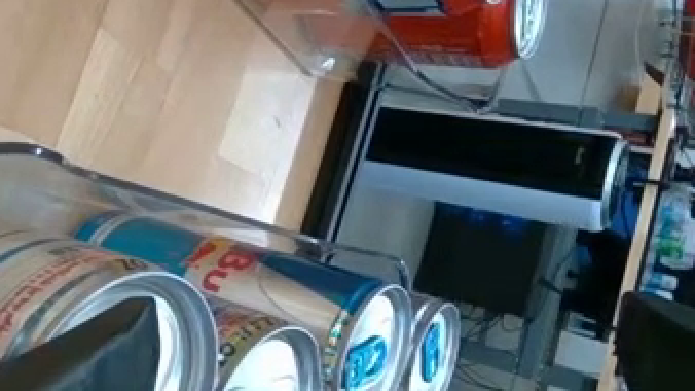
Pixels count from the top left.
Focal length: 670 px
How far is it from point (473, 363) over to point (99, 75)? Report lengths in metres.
3.3 m

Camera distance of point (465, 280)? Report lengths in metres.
3.0 m

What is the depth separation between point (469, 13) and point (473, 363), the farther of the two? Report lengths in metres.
3.0 m

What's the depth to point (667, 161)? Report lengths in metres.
3.1 m

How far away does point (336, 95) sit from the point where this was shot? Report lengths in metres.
0.4 m

